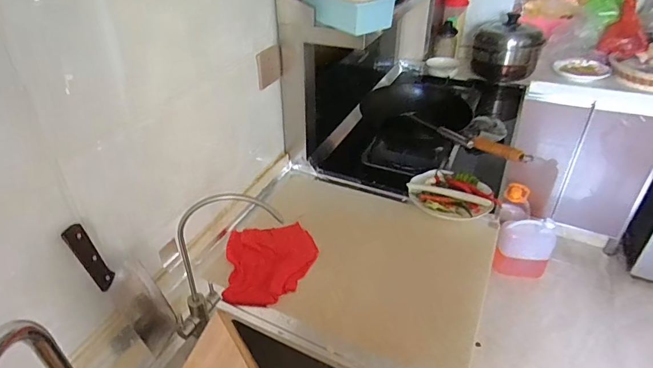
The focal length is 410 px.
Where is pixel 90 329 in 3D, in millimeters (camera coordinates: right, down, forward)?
(-398, 244, 659)

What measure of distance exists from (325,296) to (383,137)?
0.609 meters

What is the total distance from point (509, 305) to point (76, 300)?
4.953 feet

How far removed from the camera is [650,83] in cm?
150.5

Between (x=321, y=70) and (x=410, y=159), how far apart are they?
0.408 meters

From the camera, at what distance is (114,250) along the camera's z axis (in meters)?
0.678

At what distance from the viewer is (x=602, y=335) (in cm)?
162.5

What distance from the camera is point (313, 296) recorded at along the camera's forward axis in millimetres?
862

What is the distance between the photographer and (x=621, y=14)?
1739mm

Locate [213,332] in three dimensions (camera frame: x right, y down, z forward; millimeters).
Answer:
(-143, 186, 509)

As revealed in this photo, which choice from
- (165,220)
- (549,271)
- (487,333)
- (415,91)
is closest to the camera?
(165,220)

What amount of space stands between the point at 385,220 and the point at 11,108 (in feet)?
2.500

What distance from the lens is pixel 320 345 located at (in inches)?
30.22

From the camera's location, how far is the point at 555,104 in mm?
1719

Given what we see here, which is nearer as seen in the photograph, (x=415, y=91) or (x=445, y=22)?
(x=415, y=91)

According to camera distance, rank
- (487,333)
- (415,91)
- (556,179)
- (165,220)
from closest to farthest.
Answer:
(165,220) → (415,91) → (487,333) → (556,179)

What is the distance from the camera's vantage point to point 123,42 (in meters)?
0.625

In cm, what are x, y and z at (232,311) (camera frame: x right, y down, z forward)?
(-18.9, 25.1, 80.7)

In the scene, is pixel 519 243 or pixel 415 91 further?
pixel 519 243

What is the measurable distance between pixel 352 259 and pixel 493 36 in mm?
1130

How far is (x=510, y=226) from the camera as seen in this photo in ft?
5.693

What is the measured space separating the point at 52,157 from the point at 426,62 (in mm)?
1414

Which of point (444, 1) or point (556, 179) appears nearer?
point (444, 1)
